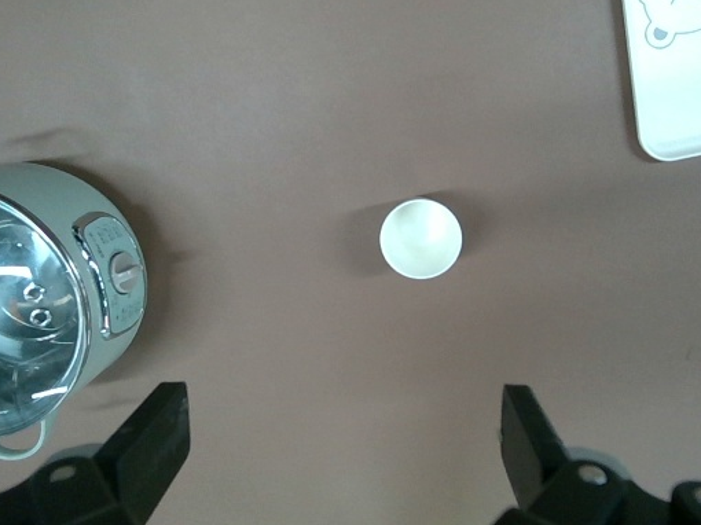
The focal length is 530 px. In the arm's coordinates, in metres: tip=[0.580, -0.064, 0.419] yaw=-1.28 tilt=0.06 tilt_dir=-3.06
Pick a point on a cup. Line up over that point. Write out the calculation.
Cup: at (421, 234)
Going straight down, the gripper lands at: (373, 213)
Error right in the picture ≈ 0.049 m
Error up in the picture ≈ -0.017 m
Picture right, in the arm's axes = (cos(yaw), sin(yaw)) = (cos(-1.28), sin(-1.28)) = (0.287, -0.958)
Picture up, in the arm's axes = (-sin(yaw), cos(yaw)) = (0.958, 0.287)
Move = error right × picture right + error up × picture up = 0.049 × (0.287, -0.958) + (-0.017) × (0.958, 0.287) = (-0.002, -0.052) m
Target = tip + move = (0.580, -0.064) + (-0.002, -0.052) = (0.578, -0.116) m
Distance to move = √((-0.002)² + (-0.052)²) = 0.052 m
Lined up already (within 0.02 m)? 0.052 ≥ 0.02, so no
